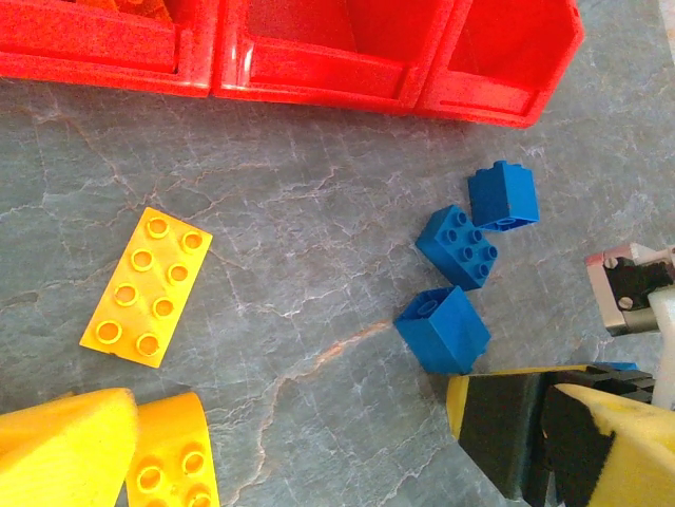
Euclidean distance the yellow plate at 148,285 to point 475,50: 12.2 in
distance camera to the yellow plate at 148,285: 7.0 in
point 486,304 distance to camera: 11.4 in
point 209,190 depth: 8.2 in
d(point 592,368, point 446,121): 7.5 in
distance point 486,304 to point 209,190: 7.9 in
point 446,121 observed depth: 12.1 in
